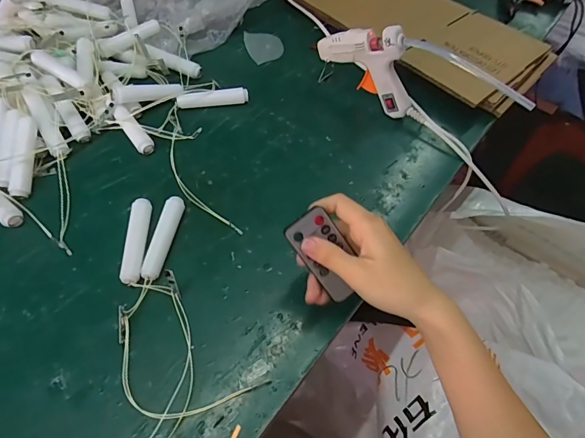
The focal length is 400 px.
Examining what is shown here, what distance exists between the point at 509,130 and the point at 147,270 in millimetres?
1549

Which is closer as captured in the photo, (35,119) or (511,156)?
(35,119)

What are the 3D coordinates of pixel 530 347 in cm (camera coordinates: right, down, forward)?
(34.0, 18.4, 56.7)

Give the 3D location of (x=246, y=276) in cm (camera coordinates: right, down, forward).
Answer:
(-4.5, 5.7, 38.7)

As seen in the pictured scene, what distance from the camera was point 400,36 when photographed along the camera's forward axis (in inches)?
17.87

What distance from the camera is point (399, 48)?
0.460m

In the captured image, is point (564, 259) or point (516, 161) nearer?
point (564, 259)

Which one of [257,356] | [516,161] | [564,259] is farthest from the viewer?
[516,161]

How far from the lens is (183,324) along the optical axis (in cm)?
35.0

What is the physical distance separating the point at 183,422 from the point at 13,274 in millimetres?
220

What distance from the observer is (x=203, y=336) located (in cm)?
35.2

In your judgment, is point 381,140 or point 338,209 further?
point 381,140

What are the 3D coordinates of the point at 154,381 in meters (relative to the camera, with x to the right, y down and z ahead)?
(-0.114, 0.135, 0.328)

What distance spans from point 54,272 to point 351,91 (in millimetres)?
422

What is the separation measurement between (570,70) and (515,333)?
35.78 inches

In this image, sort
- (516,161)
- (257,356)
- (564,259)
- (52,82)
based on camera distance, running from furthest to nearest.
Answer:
(516,161), (564,259), (52,82), (257,356)

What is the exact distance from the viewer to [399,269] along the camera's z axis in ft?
0.986

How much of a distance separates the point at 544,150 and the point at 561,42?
62.6cm

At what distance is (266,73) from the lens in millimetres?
570

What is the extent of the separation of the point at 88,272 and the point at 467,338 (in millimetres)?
339

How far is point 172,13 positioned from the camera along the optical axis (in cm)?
57.6

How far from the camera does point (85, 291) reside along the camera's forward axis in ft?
1.220

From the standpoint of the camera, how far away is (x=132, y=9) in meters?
0.584
